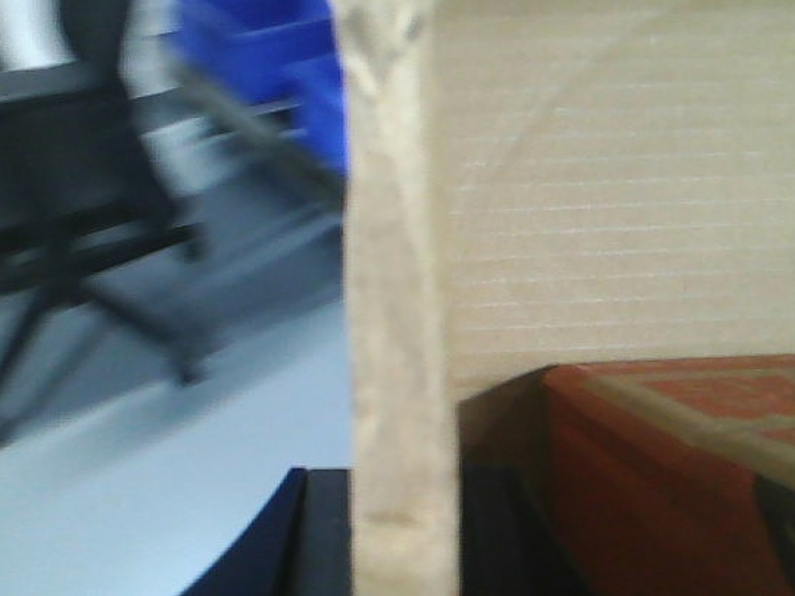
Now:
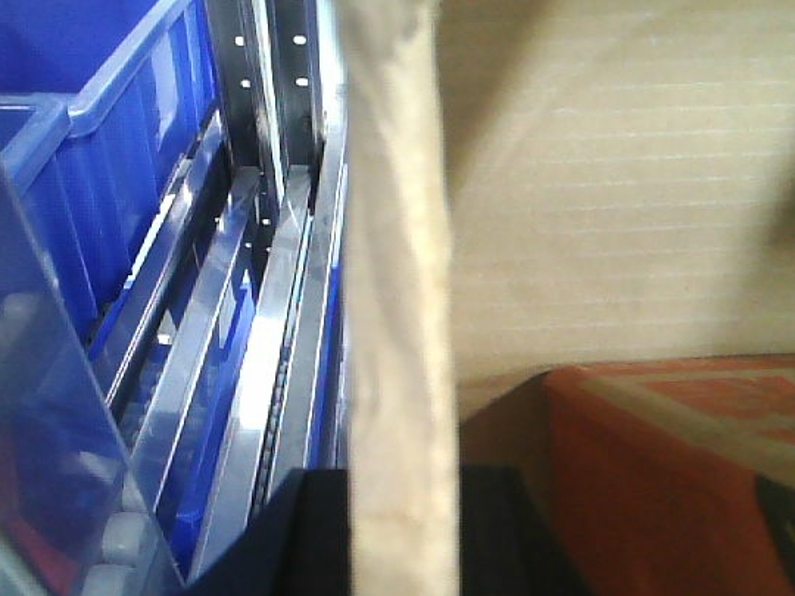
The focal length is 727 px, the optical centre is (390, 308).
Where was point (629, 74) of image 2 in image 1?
[629, 74]
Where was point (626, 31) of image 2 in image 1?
[627, 31]
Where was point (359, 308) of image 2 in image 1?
moved
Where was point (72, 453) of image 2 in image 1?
moved
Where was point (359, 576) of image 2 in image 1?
moved
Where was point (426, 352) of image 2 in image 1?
moved
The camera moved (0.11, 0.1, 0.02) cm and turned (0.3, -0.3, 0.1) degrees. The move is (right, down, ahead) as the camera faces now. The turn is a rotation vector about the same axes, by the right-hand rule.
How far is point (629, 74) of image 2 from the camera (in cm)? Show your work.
In image 1: (629, 74)
Lens distortion: small
With the camera's turn undone = (629, 74) rotated by (-0.3, 0.3, -0.1) degrees = (632, 77)
Shift in x = 632 - 629 = 3 px, too small to triangulate
Estimated depth ~ 24.4 cm
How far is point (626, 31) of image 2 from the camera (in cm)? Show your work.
In image 1: (627, 31)
Lens distortion: small
With the camera's turn undone = (627, 31) rotated by (-0.3, 0.3, -0.1) degrees = (630, 34)
Shift in x = 630 - 626 = 4 px, too small to triangulate
Estimated depth ~ 23.9 cm
